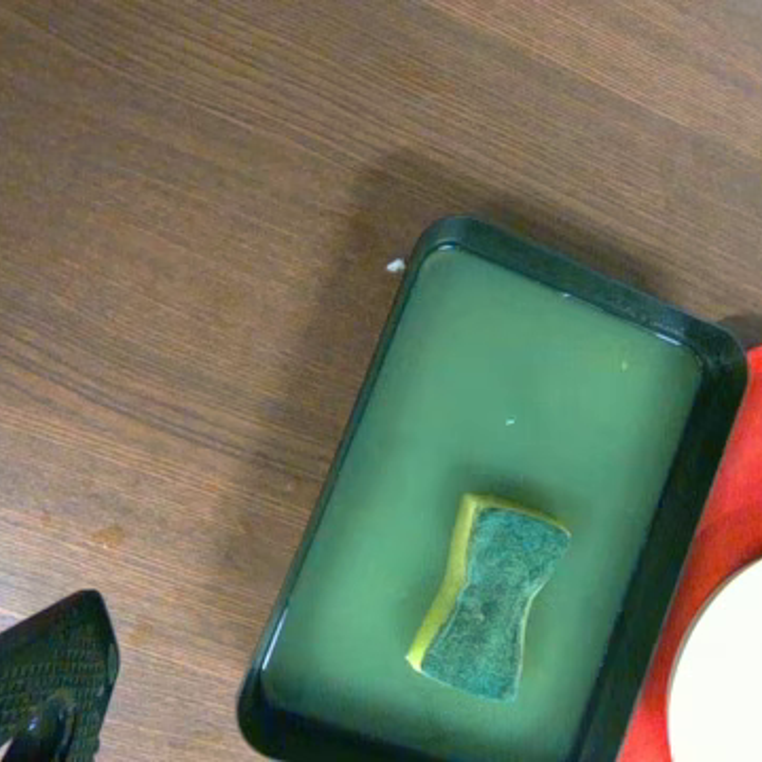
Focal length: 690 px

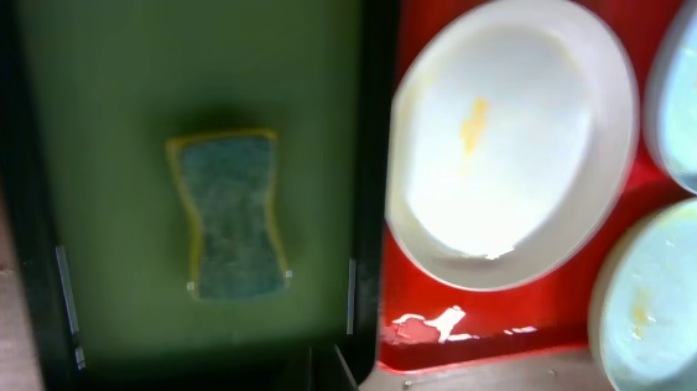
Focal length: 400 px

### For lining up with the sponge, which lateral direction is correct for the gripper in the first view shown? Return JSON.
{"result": "right"}

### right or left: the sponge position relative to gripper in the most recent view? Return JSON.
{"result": "left"}

